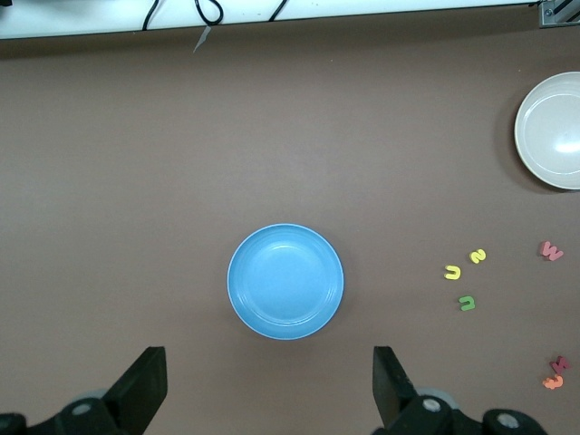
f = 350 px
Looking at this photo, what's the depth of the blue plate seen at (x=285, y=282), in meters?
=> It's about 0.611 m away.
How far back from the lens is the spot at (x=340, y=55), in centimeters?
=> The camera is 61.5 cm from the spot at (x=340, y=55).
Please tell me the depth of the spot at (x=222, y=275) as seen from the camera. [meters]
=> The camera is 0.620 m from the spot at (x=222, y=275).
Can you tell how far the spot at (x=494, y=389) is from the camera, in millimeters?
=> The camera is 606 mm from the spot at (x=494, y=389).
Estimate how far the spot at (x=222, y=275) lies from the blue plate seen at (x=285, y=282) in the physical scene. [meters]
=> The distance is about 0.113 m.
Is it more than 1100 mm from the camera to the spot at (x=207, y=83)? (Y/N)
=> N.
